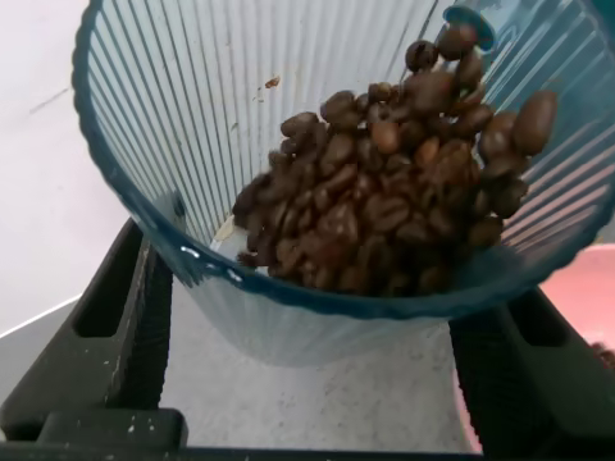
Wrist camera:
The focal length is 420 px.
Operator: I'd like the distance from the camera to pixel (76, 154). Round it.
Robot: 38 cm
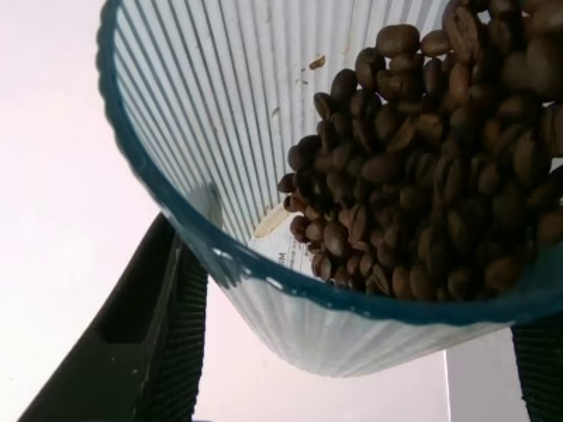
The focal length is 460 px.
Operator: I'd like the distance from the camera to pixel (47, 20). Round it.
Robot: 38 cm
